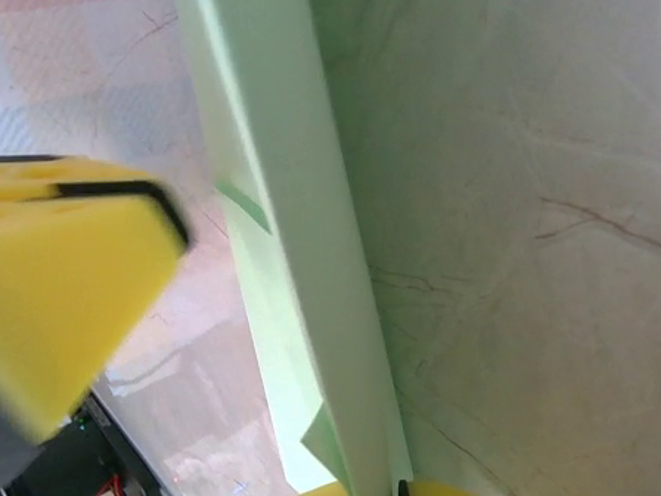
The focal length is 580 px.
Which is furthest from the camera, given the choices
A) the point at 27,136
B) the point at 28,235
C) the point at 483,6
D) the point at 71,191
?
the point at 27,136

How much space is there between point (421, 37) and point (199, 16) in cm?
6.0

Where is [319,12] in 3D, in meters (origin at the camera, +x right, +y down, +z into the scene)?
(-0.001, -0.035, 0.088)

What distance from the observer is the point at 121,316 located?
3.95 inches

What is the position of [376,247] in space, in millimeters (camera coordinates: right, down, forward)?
(8, 0, 96)

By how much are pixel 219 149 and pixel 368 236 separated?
0.05 meters

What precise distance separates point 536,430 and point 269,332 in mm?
78

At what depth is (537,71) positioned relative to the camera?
2.46 inches

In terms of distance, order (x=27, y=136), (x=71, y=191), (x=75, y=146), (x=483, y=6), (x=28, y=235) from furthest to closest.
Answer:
(x=27, y=136), (x=75, y=146), (x=71, y=191), (x=28, y=235), (x=483, y=6)

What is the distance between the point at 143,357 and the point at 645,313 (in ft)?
0.81

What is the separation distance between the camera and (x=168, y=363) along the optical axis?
23.9 cm

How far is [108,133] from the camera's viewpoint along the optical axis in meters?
0.19

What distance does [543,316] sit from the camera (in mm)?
73

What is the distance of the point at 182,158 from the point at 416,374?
0.09 meters

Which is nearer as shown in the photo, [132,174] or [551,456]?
[551,456]

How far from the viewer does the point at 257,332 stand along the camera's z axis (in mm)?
150

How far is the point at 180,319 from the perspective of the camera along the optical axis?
0.664 feet

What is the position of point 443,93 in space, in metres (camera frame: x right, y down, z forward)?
(0.014, -0.020, 0.074)

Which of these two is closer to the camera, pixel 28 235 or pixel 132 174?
pixel 28 235

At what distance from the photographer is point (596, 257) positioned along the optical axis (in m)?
0.06

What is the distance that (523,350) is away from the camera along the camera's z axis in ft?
0.25

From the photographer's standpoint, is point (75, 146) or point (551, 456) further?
point (75, 146)

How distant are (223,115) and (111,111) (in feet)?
0.24
